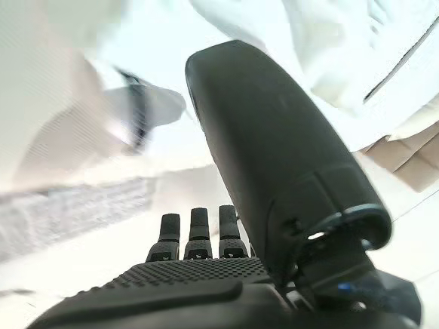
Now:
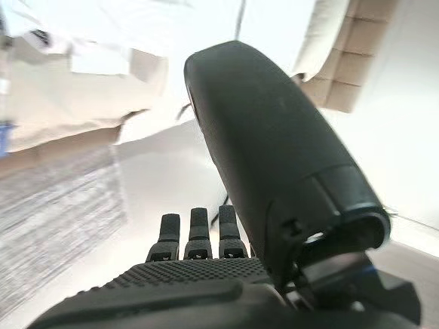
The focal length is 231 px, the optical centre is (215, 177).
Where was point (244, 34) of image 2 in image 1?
[367, 120]
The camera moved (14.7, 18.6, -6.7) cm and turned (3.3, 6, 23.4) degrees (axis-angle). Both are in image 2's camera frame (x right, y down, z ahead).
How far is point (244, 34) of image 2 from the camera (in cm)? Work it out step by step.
Same point in image 1: (367, 120)
Lens distortion: small
With the camera's turn undone = (367, 120) rotated by (-3.3, -6, -23.4) degrees = (303, 89)
Disparity in x = 303 − 244 = 59 px
Pixels from centre = 303 − 215 = 88 px
Depth = (focal length × move right − pixels from centre × move ahead) ÷ disparity = (231 × 14.7 − 88 × (-6.7)) ÷ 59 = (3395.7 − (-589.6)) ÷ 59 = 3985.3 ÷ 59 = 67.5 cm
